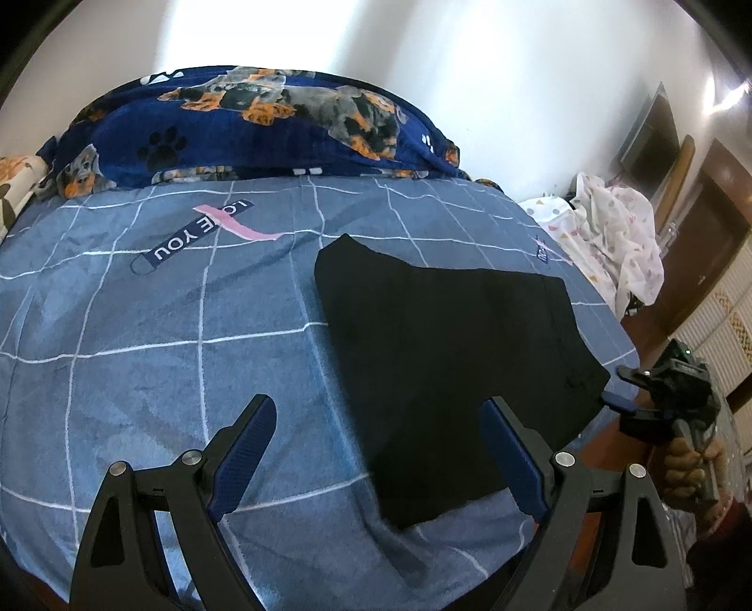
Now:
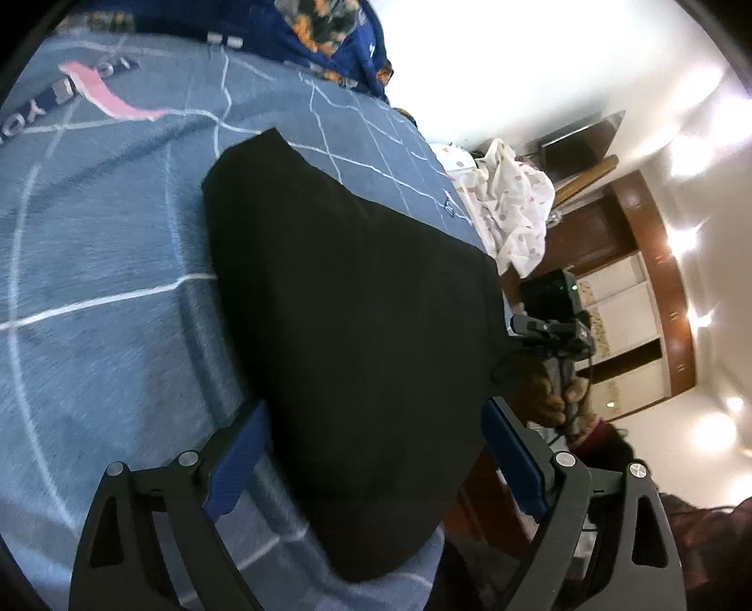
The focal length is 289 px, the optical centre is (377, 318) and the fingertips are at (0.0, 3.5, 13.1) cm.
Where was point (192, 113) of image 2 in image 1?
[299, 232]
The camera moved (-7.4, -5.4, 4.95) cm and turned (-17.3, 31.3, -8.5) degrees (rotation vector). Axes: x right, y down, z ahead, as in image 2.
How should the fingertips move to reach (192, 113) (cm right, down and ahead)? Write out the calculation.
Match in image 1: (299, 232)
Lens distortion: too large to triangulate
Estimated depth ≈ 12.8 cm
Right of the camera ≈ -12.5 cm
Down from the camera ≈ -13.9 cm
Offset = (right, down, depth) − fingertips = (-12.5, -13.9, 12.8) − (0.0, 3.5, 13.1) = (-12.5, -17.4, -0.3) cm
Would closing now pinch that exact spot? no
